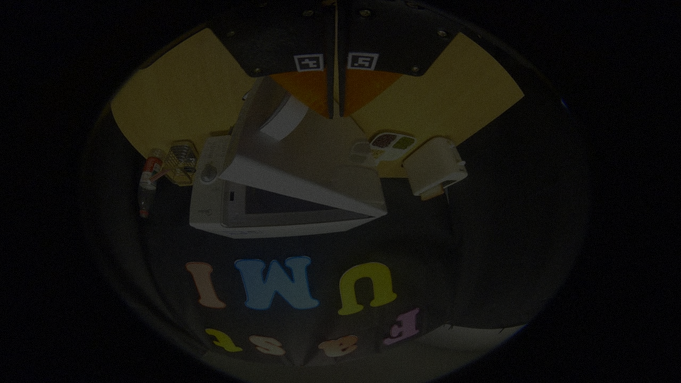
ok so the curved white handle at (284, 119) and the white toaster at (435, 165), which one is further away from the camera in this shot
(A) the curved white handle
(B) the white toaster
B
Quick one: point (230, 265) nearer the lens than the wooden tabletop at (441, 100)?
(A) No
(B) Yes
A
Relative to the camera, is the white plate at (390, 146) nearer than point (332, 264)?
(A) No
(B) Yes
B
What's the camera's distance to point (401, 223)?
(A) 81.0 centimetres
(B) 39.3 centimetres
A
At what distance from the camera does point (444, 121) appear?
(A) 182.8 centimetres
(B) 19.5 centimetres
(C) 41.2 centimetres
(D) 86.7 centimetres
C
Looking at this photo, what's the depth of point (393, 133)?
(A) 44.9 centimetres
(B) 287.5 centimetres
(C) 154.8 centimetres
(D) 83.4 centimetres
A
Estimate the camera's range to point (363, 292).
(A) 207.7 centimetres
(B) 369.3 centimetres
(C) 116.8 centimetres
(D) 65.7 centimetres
D
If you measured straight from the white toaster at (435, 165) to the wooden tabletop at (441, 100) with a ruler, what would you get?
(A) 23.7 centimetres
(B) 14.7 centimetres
A
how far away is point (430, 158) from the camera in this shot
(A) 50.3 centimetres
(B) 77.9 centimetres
A
